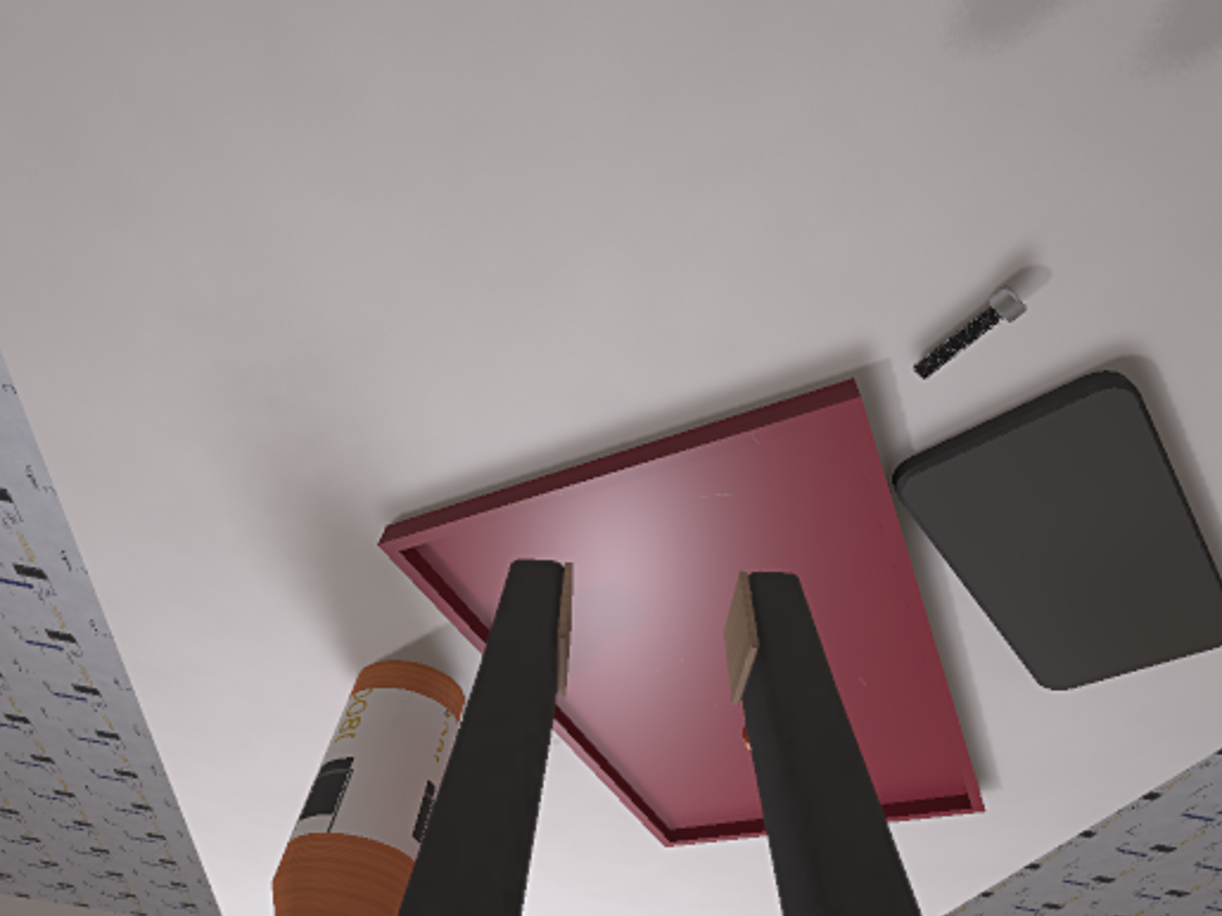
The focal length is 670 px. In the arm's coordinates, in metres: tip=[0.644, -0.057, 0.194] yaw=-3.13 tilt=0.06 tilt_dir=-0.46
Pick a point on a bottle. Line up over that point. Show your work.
Bottle: at (361, 829)
Where the gripper would land: (662, 329)
Error right in the picture ≈ -0.100 m
Error up in the picture ≈ -0.195 m
Picture right, in the arm's axes = (cos(yaw), sin(yaw)) = (cos(-3.13), sin(-3.13)) = (-1.000, -0.012)
Picture up, in the arm's axes = (-sin(yaw), cos(yaw)) = (0.012, -1.000)
Move = error right × picture right + error up × picture up = -0.100 × (-1.000, -0.012) + (-0.195) × (0.012, -1.000) = (0.098, 0.196) m
Target = tip + move = (0.644, -0.057) + (0.098, 0.196) = (0.742, 0.139) m
Distance to move = √(0.098² + 0.196²) = 0.219 m
Lined up to begin with (within 0.02 m)? 0.219 ≥ 0.02, so no
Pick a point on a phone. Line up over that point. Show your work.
Phone: at (1073, 535)
Where the gripper would land: (662, 329)
Error right in the picture ≈ 0.151 m
Error up in the picture ≈ -0.063 m
Picture right, in the arm's axes = (cos(yaw), sin(yaw)) = (cos(-3.13), sin(-3.13)) = (-1.000, -0.012)
Picture up, in the arm's axes = (-sin(yaw), cos(yaw)) = (0.012, -1.000)
Move = error right × picture right + error up × picture up = 0.151 × (-1.000, -0.012) + (-0.063) × (0.012, -1.000) = (-0.152, 0.061) m
Target = tip + move = (0.644, -0.057) + (-0.152, 0.061) = (0.492, 0.004) m
Distance to move = √((-0.152)² + 0.061²) = 0.164 m
Lined up to begin with (within 0.02 m)? 0.164 ≥ 0.02, so no
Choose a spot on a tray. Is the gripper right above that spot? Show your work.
Tray: at (677, 596)
Where the gripper would land: (662, 329)
Error right in the picture ≈ 0.019 m
Error up in the picture ≈ -0.123 m
Picture right, in the arm's axes = (cos(yaw), sin(yaw)) = (cos(-3.13), sin(-3.13)) = (-1.000, -0.012)
Picture up, in the arm's axes = (-sin(yaw), cos(yaw)) = (0.012, -1.000)
Move = error right × picture right + error up × picture up = 0.019 × (-1.000, -0.012) + (-0.123) × (0.012, -1.000) = (-0.020, 0.123) m
Target = tip + move = (0.644, -0.057) + (-0.020, 0.123) = (0.624, 0.066) m
Distance to move = √((-0.020)² + 0.123²) = 0.125 m
Lined up (within 0.02 m)? 0.125 ≥ 0.02, so no
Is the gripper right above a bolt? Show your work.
Bolt: at (971, 331)
Where the gripper would land: (662, 329)
Error right in the picture ≈ 0.089 m
Error up in the picture ≈ 0.012 m
Picture right, in the arm's axes = (cos(yaw), sin(yaw)) = (cos(-3.13), sin(-3.13)) = (-1.000, -0.012)
Picture up, in the arm's axes = (-sin(yaw), cos(yaw)) = (0.012, -1.000)
Move = error right × picture right + error up × picture up = 0.089 × (-1.000, -0.012) + 0.012 × (0.012, -1.000) = (-0.089, -0.013) m
Target = tip + move = (0.644, -0.057) + (-0.089, -0.013) = (0.555, -0.070) m
Distance to move = √((-0.089)² + (-0.013)²) = 0.090 m
Lined up (within 0.02 m)? 0.090 ≥ 0.02, so no
